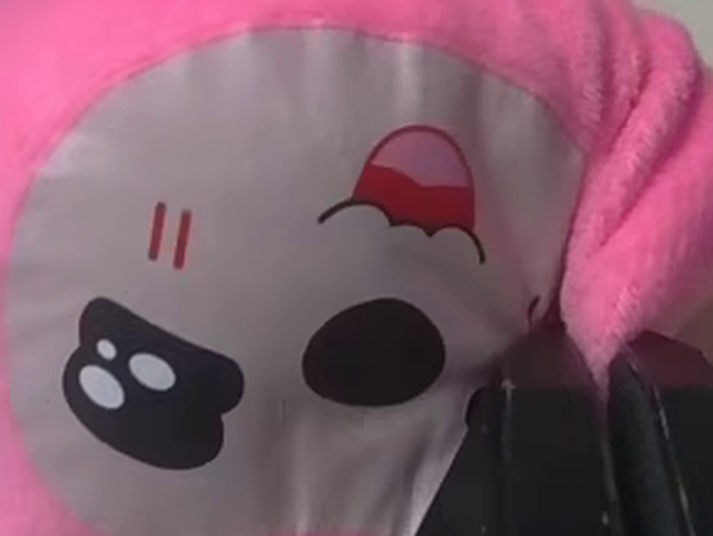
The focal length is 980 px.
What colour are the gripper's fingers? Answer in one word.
Black
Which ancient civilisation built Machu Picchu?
Machu Picchu was built by the Inca.
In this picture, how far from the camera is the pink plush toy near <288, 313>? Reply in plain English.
The pink plush toy near <288, 313> sits about 81 millimeters away.
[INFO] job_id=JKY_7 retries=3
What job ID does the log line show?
The job ID in the log line is JKY_7.
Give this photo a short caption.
Gripper pinching a soft pink plush toy
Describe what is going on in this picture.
A soft toy with fuzzy pink fabric around a pale, smooth face fills most of the view, and its face appears upside down. The face has printed dark features and an open mouth. Dark gripper fingers at the lower right are pinching a fold of the fabric.
